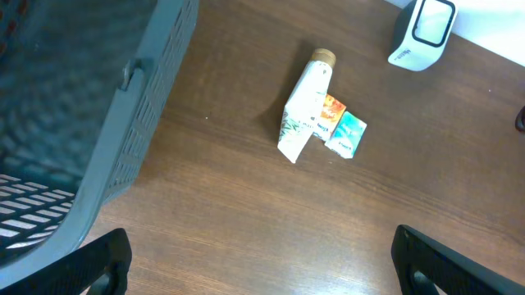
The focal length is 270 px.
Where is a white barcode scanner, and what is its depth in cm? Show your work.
Pixel: (427, 16)
Endpoints: (395, 22), (446, 40)
Apparent span = sqrt((446 - 395)**2 + (40 - 22)**2) = 54 px
Physical span ~ 11.0 cm
Depth = focal length * physical span / apparent span = 270 * 11.0 / 54 = 55.0 cm
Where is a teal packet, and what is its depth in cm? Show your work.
Pixel: (343, 142)
Endpoints: (337, 153), (358, 118)
Apparent span = sqrt((358 - 337)**2 + (153 - 118)**2) = 41 px
Physical span ~ 7.7 cm
Depth = focal length * physical span / apparent span = 270 * 7.7 / 41 = 50.7 cm
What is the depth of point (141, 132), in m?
0.32
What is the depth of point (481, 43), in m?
0.62
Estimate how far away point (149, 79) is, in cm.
22.2
